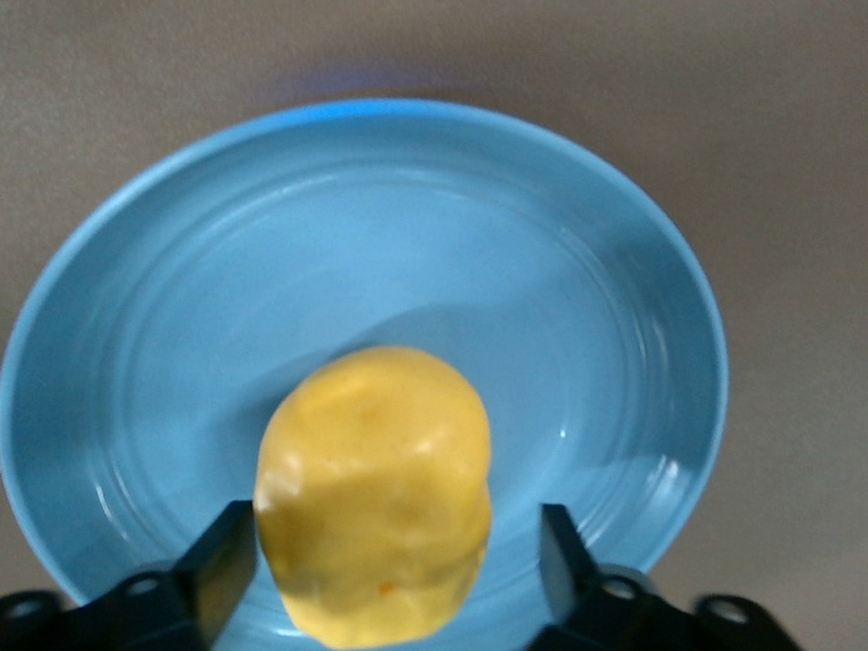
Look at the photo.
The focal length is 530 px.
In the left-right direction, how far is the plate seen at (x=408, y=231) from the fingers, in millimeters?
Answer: 3 millimetres right
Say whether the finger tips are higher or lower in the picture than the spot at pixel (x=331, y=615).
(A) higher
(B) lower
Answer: (A) higher
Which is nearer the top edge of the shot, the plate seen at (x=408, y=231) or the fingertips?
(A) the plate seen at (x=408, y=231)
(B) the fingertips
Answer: (A) the plate seen at (x=408, y=231)
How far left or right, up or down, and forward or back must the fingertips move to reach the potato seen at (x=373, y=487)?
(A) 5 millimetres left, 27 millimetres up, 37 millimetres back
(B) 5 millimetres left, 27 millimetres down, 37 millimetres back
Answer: (A) 5 millimetres left, 27 millimetres up, 37 millimetres back
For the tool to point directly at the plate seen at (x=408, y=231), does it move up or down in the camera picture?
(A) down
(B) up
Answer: (B) up
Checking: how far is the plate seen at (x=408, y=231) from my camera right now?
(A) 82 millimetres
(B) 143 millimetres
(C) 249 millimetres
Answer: (B) 143 millimetres
